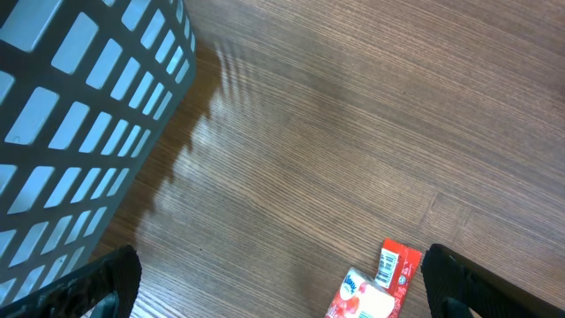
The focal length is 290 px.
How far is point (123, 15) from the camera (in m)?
0.143
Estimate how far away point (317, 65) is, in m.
0.297
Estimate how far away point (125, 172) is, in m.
0.241
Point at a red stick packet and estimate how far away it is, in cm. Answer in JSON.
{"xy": [401, 257], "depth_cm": 27.1}
